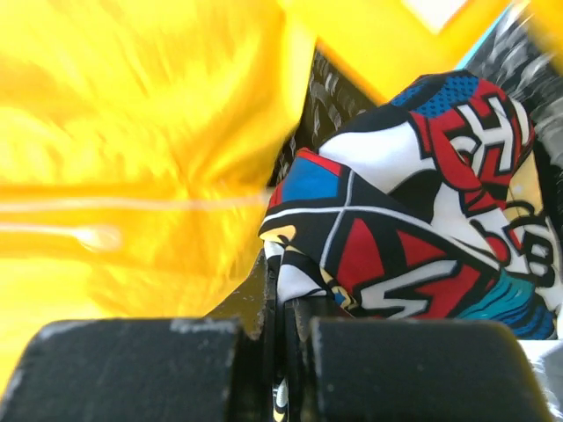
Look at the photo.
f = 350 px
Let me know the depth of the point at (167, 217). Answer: Approximately 32.7 centimetres.
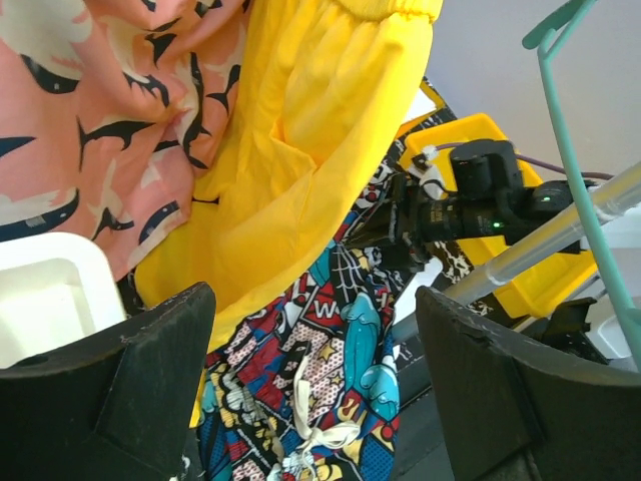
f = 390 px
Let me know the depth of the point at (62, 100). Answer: Approximately 29.9 centimetres.
